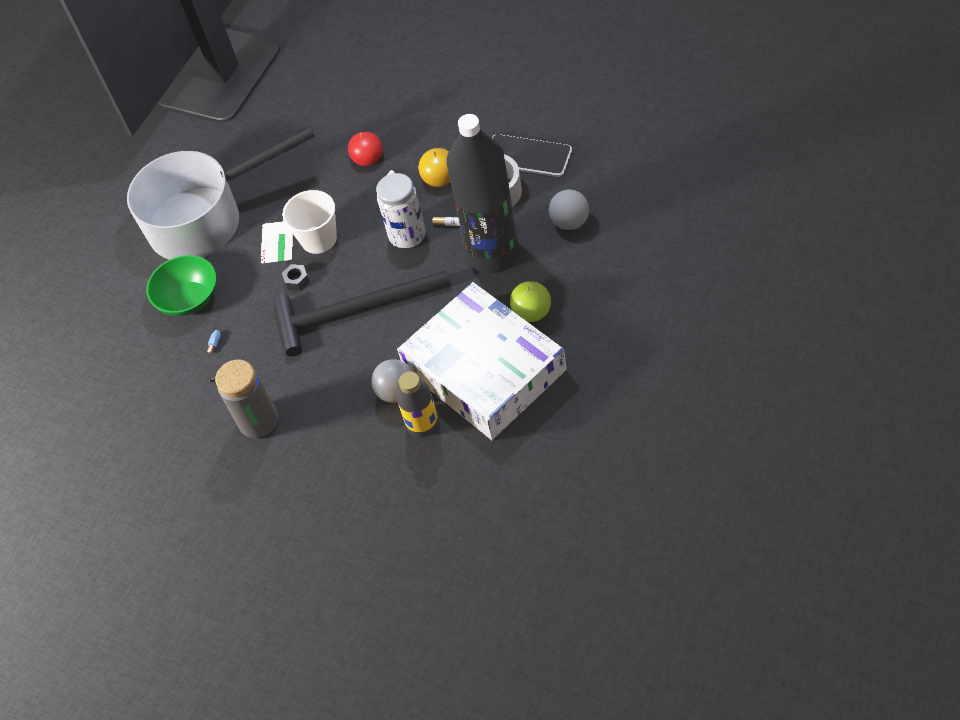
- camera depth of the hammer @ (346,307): 2.07 metres
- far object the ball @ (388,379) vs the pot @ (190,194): The pot
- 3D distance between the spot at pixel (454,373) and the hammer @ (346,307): 0.25 metres
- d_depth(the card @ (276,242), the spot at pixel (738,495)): 0.37 metres
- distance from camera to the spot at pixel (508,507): 1.86 metres
